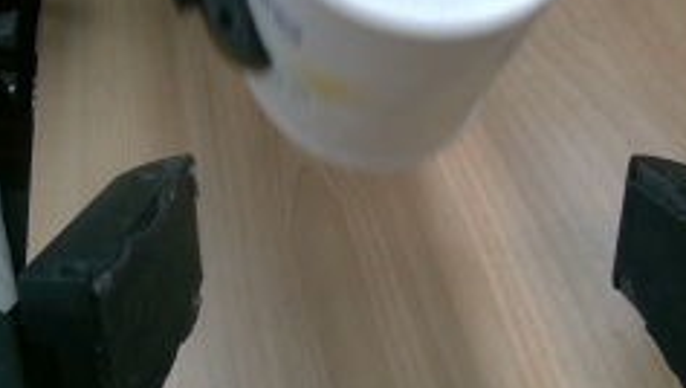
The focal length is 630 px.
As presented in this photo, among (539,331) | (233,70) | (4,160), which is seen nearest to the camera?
(539,331)

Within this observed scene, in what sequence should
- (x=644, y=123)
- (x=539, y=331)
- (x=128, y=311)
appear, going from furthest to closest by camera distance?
(x=644, y=123), (x=539, y=331), (x=128, y=311)

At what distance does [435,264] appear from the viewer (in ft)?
0.733

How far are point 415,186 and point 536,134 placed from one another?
5.1 centimetres

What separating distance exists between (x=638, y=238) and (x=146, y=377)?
0.070 m

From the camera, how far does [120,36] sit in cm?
33.6

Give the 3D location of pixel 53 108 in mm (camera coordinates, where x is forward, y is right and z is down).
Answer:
(321, -147, -44)

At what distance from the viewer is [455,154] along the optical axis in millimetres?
243

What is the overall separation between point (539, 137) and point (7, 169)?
30.5cm

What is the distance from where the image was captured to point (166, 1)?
33.9 centimetres

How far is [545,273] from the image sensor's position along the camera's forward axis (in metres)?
0.211

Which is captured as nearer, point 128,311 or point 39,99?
point 128,311

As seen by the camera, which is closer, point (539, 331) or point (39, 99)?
point (539, 331)

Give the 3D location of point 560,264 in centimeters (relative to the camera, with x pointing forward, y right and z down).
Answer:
(21.1, 7.3, 2.4)

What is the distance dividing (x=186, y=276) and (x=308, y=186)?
0.165m

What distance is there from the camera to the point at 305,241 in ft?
0.795

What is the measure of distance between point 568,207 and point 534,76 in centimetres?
6.1

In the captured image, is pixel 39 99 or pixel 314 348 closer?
pixel 314 348

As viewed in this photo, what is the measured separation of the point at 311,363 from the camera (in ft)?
0.716

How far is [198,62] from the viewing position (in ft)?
1.014

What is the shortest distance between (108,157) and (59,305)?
0.791 feet

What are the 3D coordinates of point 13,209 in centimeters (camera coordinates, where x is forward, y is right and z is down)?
(36.1, -18.7, 0.9)

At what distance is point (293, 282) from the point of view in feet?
0.772
